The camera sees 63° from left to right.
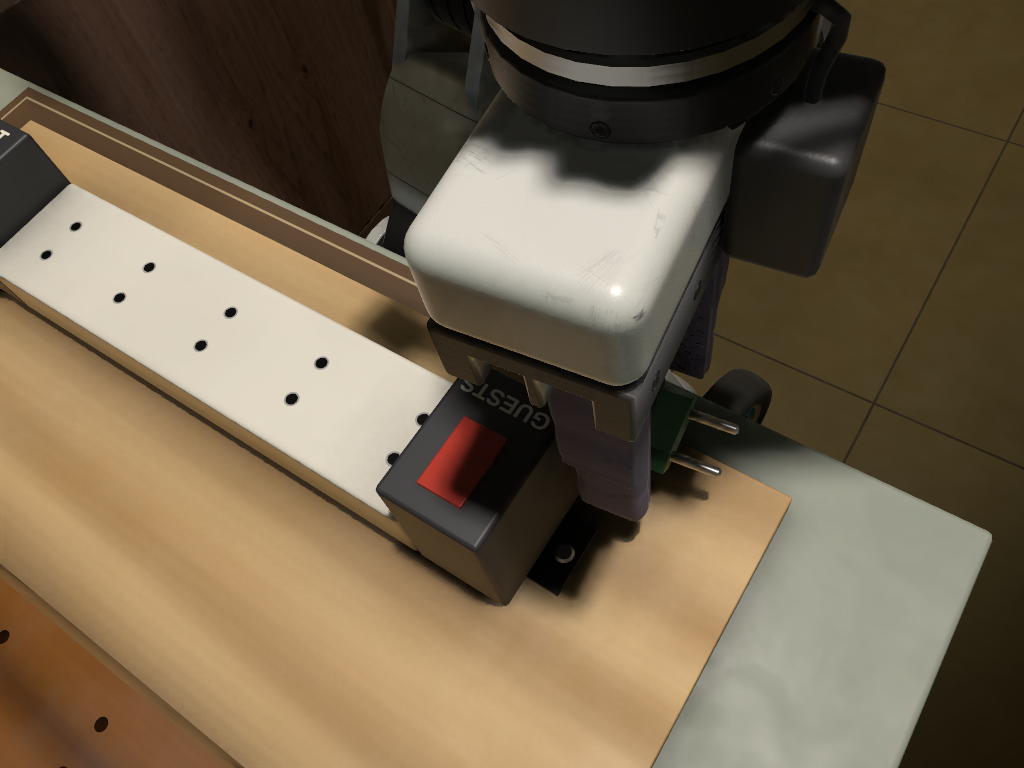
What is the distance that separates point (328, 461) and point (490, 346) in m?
0.166

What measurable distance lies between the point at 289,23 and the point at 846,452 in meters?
0.945

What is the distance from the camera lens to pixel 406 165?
866 mm

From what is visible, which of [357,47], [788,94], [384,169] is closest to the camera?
[788,94]

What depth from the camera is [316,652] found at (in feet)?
1.038

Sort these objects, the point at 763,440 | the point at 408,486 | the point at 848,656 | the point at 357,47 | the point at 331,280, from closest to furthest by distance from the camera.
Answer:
the point at 408,486
the point at 848,656
the point at 763,440
the point at 331,280
the point at 357,47

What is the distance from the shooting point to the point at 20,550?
1.166ft

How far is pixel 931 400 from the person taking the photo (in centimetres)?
125.0

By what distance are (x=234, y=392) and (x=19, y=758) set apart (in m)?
0.148

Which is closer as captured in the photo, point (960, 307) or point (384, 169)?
point (384, 169)

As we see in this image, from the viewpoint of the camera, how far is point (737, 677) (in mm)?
303

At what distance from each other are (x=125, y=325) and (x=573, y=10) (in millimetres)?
298

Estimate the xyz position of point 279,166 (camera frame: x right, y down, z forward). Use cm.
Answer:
(-28.1, -26.3, 100.6)

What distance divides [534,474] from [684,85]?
0.511 ft

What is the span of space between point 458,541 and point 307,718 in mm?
104

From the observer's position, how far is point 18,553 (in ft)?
1.164

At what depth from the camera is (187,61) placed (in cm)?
83.6

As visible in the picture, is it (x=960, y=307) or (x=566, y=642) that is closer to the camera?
(x=566, y=642)

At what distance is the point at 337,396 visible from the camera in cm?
32.9

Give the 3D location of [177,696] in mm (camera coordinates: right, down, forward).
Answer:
(-127, 119, 315)

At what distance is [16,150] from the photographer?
1.260 feet

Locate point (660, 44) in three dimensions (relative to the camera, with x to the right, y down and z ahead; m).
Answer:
(0.023, -0.052, 0.127)
